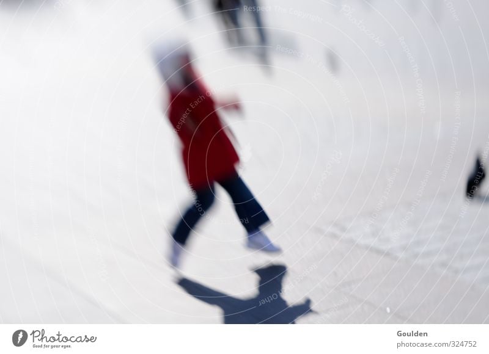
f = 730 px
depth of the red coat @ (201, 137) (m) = 3.7
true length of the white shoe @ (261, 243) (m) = 0.2
